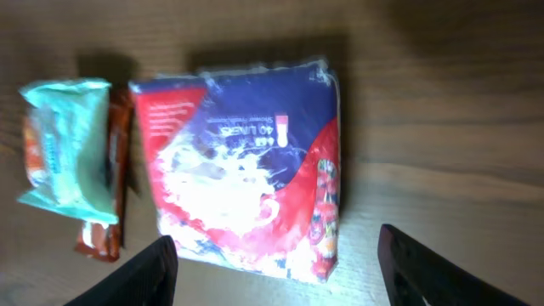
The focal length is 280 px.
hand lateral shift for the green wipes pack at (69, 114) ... 15 cm left.
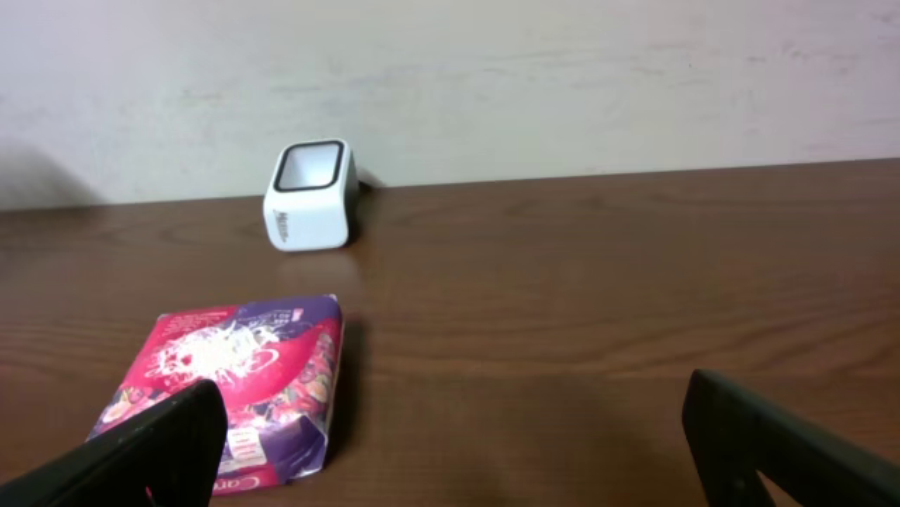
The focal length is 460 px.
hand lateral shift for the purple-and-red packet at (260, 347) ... 11 cm left.
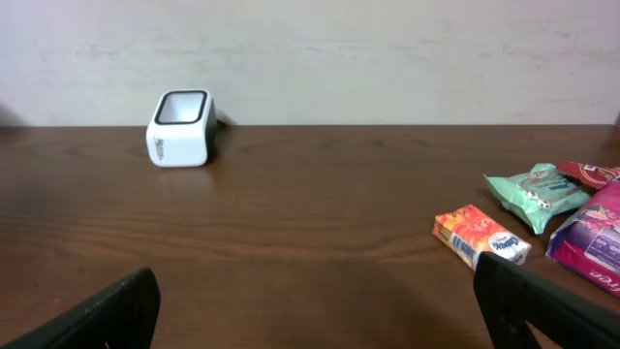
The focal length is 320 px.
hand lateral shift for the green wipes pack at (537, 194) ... 26 cm right.
